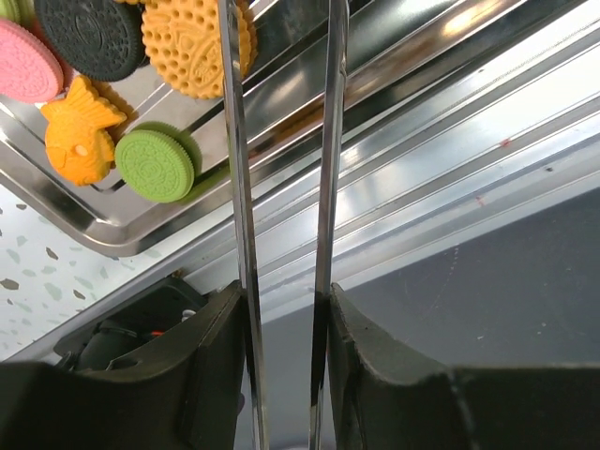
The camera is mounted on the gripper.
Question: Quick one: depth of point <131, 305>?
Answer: 30.1 centimetres

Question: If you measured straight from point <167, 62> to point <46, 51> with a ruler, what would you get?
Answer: 6.2 centimetres

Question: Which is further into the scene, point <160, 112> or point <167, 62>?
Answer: point <160, 112>

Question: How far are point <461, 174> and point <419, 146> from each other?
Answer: 2.8 centimetres

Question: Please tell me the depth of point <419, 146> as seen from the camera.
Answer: 18.7 centimetres

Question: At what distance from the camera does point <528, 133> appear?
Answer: 17.4 centimetres

